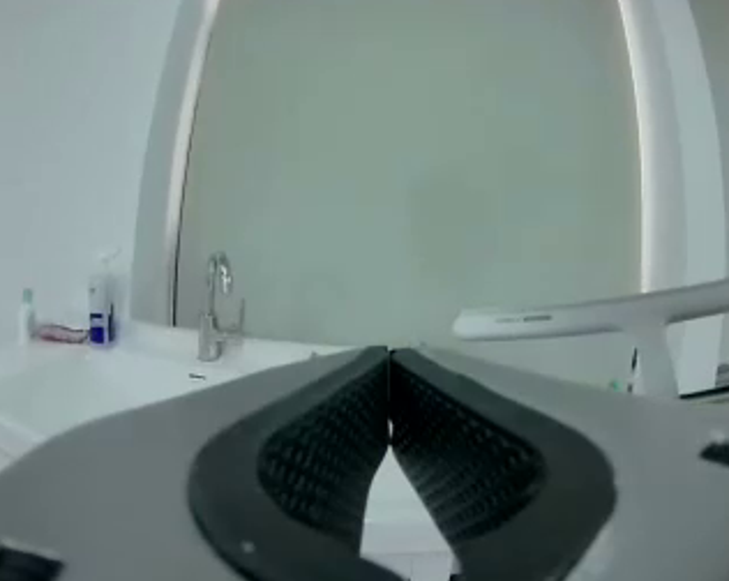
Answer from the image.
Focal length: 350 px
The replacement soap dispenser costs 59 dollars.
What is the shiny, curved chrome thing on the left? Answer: A faucet
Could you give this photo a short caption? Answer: A gripper with dark, textured fingers reaches into a white bathroom.
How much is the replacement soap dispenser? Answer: 59 dollars
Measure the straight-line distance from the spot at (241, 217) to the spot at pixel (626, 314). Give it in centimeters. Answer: 99.1
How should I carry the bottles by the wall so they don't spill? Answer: Upright, with the caps closed
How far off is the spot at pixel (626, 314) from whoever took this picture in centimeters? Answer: 18.6
